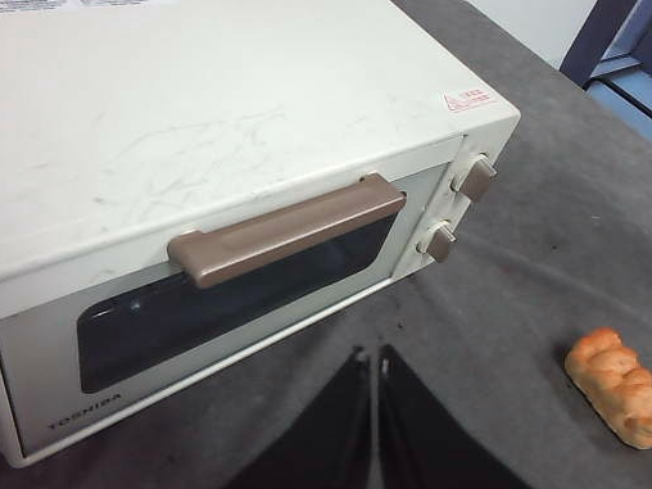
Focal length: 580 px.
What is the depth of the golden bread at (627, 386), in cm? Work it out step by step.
Physical size ≈ 5.8 cm
Edge pixels: (597, 413), (647, 369)
Size in pixels = √((647 - 597)² + (413 - 369)²) = 67 px
Depth = focal length · physical size / size in pixels = 580 · 5.8 / 67 = 50.2 cm
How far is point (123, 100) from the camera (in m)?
0.308
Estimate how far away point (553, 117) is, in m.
0.915
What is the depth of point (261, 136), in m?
0.321
